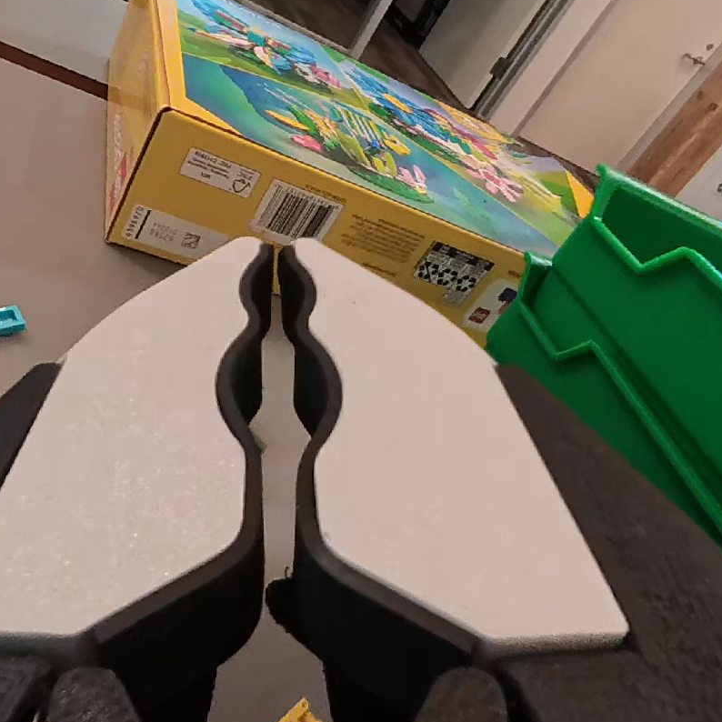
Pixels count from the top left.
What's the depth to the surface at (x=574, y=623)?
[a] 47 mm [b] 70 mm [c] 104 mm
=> [b] 70 mm
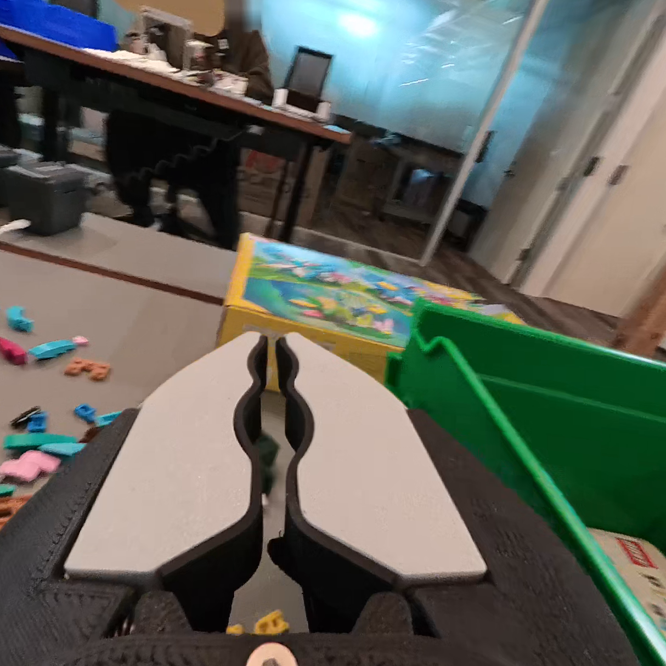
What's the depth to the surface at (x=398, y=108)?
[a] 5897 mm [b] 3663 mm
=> [b] 3663 mm
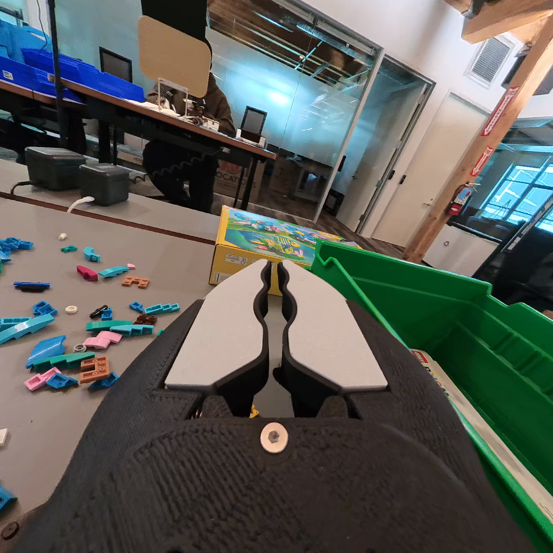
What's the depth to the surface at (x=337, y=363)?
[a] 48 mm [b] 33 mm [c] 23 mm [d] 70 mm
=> [d] 70 mm
